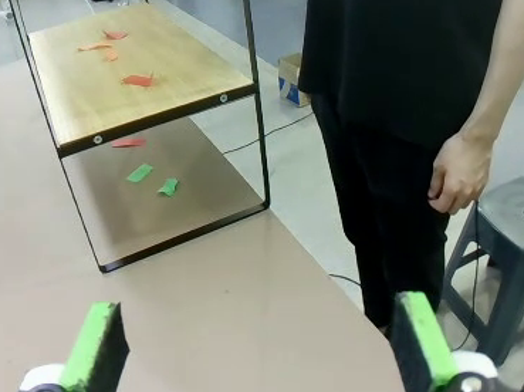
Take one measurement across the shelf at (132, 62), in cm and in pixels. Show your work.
Actual span ≈ 19.8 cm
Endpoints: (44, 90), (200, 42)
Span in the image = √((200 − 44)² + (90 − 42)²) = 163 px
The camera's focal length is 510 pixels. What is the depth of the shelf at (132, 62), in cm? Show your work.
Depth = focal length × actual span / span in the image = 510 × 19.8 / 163 = 62.0 cm
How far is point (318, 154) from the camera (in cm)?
220.2
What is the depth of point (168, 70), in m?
0.562
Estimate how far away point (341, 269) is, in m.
1.631
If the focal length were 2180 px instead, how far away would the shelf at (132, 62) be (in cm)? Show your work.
Depth = focal length × actual span / span in the image = 2180 × 19.8 / 163 = 264.8 cm
